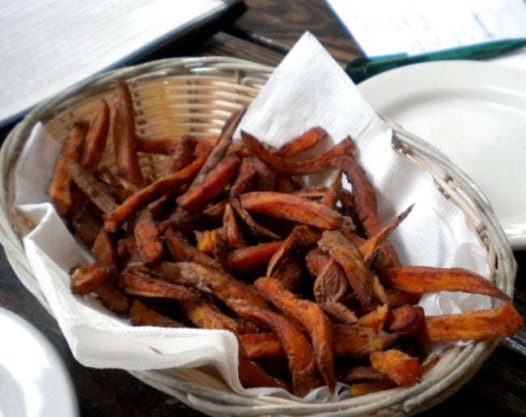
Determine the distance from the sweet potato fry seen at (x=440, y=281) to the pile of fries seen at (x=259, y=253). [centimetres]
~8.6 centimeters.
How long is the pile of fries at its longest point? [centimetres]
~22.9 centimeters.
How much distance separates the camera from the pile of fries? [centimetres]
~43.8 centimeters.
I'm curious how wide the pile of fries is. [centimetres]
~12.1 centimeters.
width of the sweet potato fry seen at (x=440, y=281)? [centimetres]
~1.0 centimeters.
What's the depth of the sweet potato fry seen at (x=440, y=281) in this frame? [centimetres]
~40.8 centimeters.
